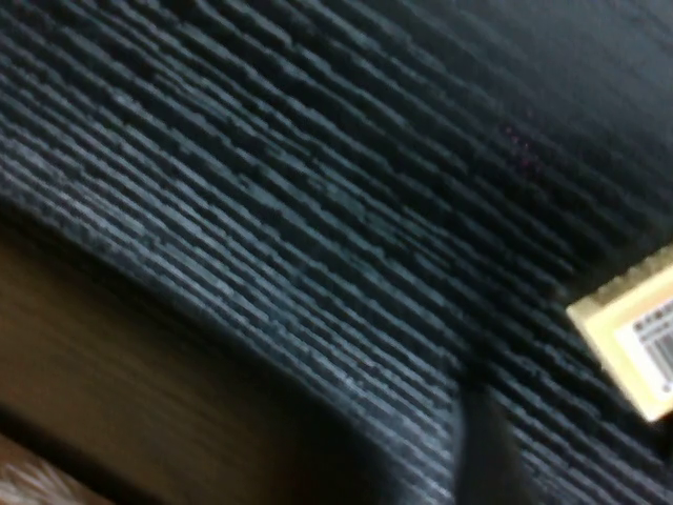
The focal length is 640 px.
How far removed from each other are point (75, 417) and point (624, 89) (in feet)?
0.410

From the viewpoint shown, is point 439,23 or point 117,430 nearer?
point 439,23

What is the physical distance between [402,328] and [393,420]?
0.063ft

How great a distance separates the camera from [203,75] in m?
0.120

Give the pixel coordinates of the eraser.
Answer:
(633, 342)

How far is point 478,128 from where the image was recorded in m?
0.117

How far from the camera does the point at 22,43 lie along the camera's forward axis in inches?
4.77

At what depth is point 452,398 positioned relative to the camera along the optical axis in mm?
128

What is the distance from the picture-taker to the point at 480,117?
0.117 metres

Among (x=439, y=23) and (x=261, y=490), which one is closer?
(x=439, y=23)

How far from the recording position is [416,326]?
125 millimetres

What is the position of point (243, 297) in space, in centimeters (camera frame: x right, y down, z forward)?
(-1.8, 0.6, 12.7)

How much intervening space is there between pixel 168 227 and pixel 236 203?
0.014 metres

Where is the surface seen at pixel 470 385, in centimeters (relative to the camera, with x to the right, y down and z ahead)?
(2.7, 2.4, 12.7)

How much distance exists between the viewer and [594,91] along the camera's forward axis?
0.114 meters

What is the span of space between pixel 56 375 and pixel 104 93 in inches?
2.31

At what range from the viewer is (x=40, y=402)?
0.445 feet
